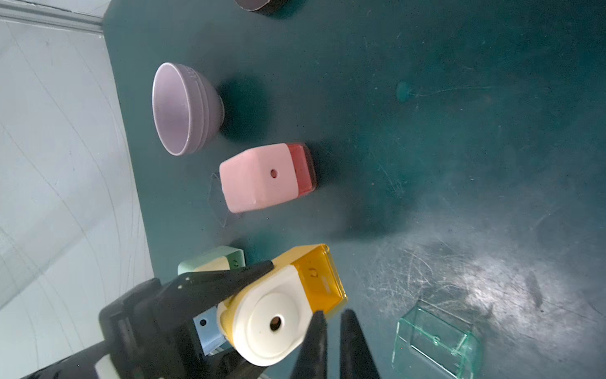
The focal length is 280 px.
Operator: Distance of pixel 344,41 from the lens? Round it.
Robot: Roughly 0.26 meters
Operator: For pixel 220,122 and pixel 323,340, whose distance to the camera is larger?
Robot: Pixel 220,122
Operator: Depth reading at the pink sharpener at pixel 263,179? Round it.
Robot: Roughly 0.26 meters
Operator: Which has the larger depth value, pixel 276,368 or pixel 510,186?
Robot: Pixel 276,368
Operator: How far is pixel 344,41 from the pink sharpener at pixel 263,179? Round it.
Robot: Roughly 0.14 meters
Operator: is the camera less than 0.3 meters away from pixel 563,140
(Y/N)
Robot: Y
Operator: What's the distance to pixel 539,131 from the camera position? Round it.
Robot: Roughly 0.17 meters
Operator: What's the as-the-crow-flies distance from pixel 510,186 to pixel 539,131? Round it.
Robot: Roughly 0.04 meters
